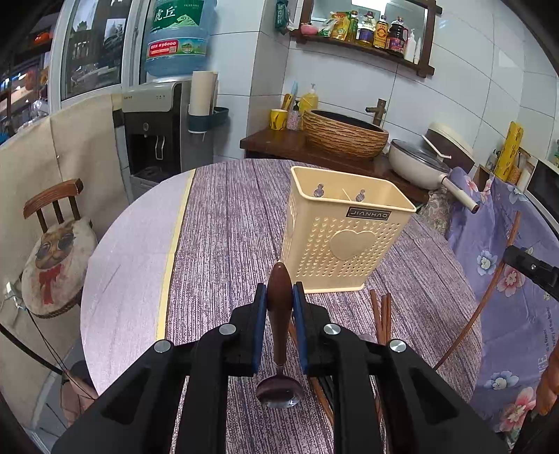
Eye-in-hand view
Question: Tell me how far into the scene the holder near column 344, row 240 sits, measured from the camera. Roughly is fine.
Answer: ~222 mm.

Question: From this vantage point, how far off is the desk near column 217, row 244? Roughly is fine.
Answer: ~330 mm.

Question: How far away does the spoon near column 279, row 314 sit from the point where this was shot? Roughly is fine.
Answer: ~113 mm.

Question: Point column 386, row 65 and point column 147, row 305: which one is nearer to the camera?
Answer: Point column 147, row 305.

